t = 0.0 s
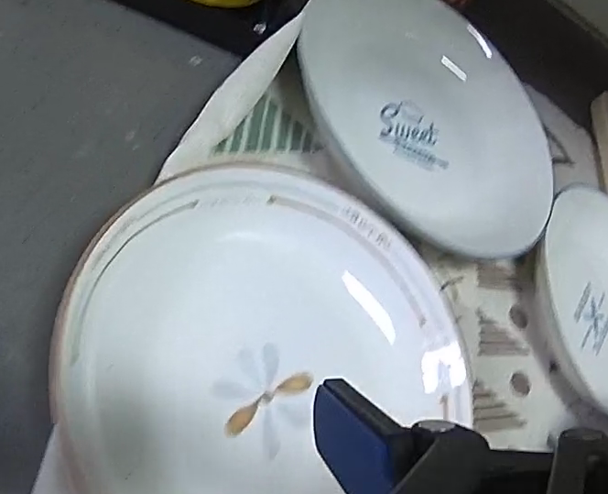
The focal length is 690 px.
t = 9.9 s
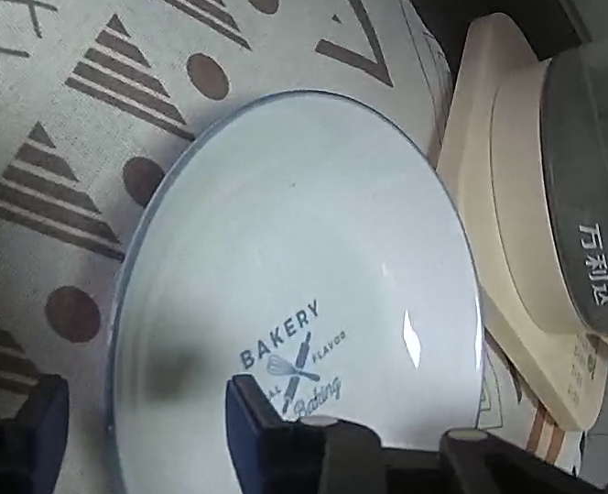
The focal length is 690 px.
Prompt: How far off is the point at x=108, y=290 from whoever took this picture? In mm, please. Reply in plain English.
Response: The point at x=108, y=290 appears at a camera distance of 183 millimeters.

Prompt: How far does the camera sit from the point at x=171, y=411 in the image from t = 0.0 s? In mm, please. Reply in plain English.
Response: The depth of the point at x=171, y=411 in the image from t = 0.0 s is 268 millimeters.

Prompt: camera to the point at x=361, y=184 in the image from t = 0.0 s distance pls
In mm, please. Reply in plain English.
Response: The point at x=361, y=184 in the image from t = 0.0 s is at a depth of 353 millimeters.

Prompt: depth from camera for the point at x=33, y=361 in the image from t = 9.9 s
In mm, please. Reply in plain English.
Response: The depth of the point at x=33, y=361 in the image from t = 9.9 s is 164 millimeters.

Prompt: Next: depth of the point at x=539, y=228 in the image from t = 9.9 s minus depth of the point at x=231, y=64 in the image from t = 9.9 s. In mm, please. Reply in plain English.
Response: Subtracting the depth of the point at x=231, y=64 in the image from t = 9.9 s from that of the point at x=539, y=228 in the image from t = 9.9 s gives 63 millimeters.

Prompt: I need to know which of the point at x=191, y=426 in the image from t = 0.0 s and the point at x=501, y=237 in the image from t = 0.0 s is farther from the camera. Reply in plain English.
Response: Comparing the point at x=191, y=426 in the image from t = 0.0 s with the point at x=501, y=237 in the image from t = 0.0 s, the object at greater depth is the point at x=501, y=237 in the image from t = 0.0 s.

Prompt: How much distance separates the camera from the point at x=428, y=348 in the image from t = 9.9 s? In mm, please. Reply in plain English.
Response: The distance between the lens and the point at x=428, y=348 in the image from t = 9.9 s is 266 millimeters.

